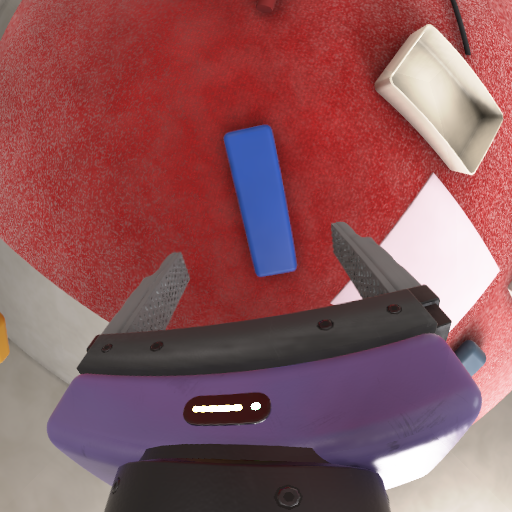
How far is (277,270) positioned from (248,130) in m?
0.188

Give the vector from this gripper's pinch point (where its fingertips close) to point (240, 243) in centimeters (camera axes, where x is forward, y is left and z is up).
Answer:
(16.8, 2.2, 1.5)

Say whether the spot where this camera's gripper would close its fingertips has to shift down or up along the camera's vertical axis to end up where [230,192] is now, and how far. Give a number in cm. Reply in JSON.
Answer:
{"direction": "up", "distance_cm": 8.0}

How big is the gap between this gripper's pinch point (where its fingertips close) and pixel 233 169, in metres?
0.155

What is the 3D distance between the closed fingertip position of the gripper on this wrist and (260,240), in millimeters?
150

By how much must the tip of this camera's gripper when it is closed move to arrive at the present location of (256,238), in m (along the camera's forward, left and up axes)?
(0.148, 0.000, 0.020)

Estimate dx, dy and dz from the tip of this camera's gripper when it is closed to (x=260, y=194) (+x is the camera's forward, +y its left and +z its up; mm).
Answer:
(124, -5, 73)

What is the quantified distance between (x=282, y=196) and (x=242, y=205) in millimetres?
51

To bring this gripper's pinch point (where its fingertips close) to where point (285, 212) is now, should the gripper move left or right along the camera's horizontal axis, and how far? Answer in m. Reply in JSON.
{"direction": "right", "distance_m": 0.036}

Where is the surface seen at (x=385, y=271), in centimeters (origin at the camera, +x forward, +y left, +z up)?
(10.2, -5.6, -0.7)

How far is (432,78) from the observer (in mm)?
242

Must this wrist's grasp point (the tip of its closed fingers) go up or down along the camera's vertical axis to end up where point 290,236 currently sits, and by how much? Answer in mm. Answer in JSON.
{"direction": "up", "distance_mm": 23}

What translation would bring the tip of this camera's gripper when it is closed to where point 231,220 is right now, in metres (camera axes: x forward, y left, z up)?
(0.155, 0.034, 0.045)

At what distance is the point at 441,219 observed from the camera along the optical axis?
0.328 meters

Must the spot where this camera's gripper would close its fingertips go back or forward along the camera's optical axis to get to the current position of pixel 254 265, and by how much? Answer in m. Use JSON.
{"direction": "forward", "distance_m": 0.167}

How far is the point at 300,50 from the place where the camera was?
0.247 metres

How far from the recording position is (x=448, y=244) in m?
0.344

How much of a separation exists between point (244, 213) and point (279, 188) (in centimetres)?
5.4

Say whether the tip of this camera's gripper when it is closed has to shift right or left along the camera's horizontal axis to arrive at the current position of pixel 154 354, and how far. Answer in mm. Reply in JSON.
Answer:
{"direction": "left", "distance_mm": 31}

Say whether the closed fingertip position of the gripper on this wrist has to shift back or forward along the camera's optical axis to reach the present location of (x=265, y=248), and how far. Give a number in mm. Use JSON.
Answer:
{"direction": "forward", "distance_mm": 153}
